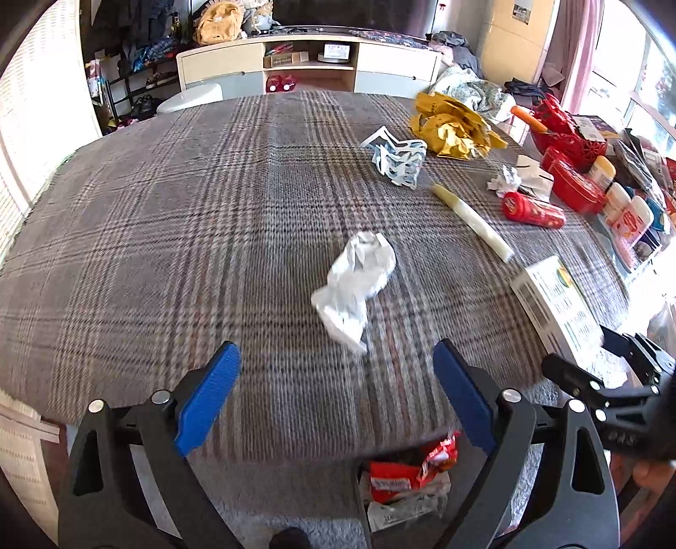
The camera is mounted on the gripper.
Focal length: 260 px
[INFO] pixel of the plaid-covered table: [168, 210]
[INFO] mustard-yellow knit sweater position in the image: Can't see any mustard-yellow knit sweater.
